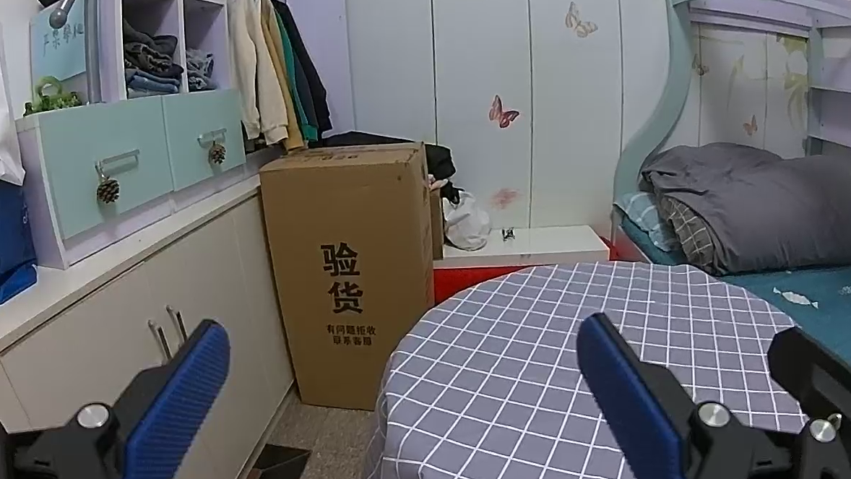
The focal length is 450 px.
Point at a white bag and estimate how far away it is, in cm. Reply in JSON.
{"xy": [467, 225], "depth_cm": 167.3}
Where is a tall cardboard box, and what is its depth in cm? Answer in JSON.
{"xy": [347, 215], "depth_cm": 120.5}
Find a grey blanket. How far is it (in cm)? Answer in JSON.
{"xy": [772, 212], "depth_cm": 105.2}
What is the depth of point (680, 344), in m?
0.46
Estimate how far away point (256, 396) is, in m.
1.16
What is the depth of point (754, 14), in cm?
141.3
